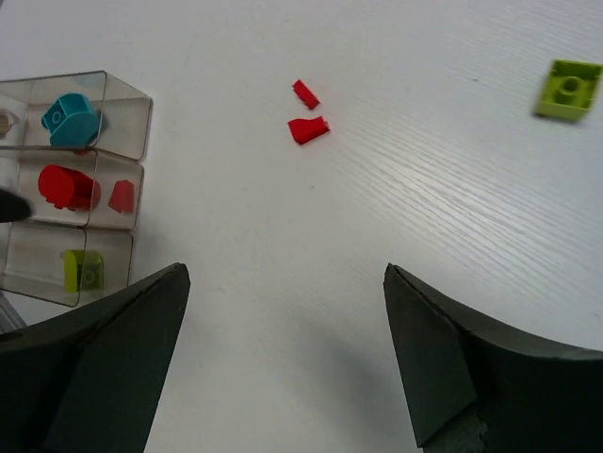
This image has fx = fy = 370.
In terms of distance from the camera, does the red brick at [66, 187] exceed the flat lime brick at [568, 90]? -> Yes.
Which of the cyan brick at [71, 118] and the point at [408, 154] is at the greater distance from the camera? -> cyan brick at [71, 118]
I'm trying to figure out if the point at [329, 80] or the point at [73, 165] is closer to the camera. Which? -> point at [329, 80]
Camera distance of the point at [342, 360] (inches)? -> 12.4
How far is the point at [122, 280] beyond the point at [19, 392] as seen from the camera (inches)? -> 13.5
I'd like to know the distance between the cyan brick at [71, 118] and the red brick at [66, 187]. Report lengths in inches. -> 3.0
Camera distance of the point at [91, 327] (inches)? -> 3.3
